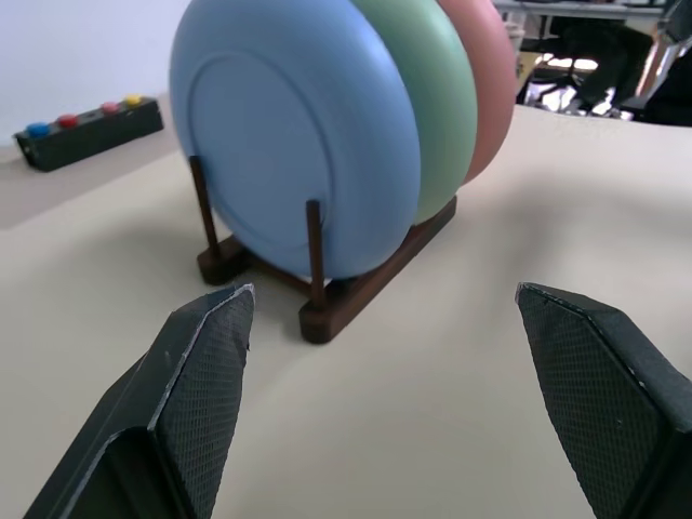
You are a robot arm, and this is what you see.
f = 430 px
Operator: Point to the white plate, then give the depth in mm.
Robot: I don't see a white plate.
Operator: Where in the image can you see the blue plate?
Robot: (292, 162)
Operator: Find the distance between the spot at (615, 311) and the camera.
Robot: ~76 millimeters.
